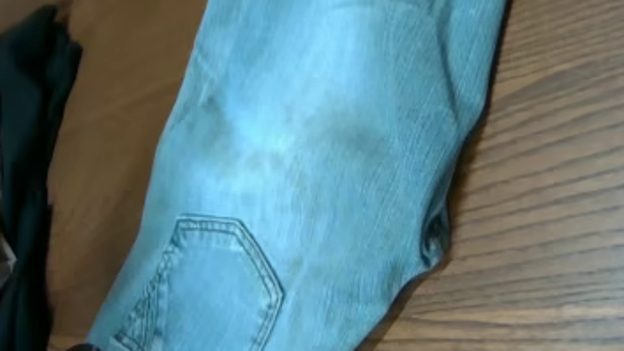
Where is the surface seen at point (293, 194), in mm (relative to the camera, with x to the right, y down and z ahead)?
(-11, 12, 366)

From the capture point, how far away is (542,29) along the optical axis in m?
0.297

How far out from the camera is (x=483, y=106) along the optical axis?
12.07 inches

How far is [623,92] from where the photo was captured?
261 mm

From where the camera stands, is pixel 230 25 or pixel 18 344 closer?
pixel 230 25

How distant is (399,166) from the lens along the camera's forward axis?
0.313m

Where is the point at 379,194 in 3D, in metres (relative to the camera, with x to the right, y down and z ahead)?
(0.038, 0.011, 0.317)

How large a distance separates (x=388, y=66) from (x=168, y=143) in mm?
212

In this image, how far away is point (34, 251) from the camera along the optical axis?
1.985 ft

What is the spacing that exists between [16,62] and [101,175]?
19.5cm

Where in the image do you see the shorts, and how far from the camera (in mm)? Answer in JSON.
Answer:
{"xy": [332, 99], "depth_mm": 367}

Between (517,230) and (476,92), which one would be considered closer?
(517,230)

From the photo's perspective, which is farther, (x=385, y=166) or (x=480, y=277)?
(x=385, y=166)

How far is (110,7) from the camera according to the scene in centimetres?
64.0

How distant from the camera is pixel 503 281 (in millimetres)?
284

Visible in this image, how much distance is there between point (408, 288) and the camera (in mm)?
323

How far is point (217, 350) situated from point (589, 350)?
0.230 m

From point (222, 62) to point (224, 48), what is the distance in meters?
0.012
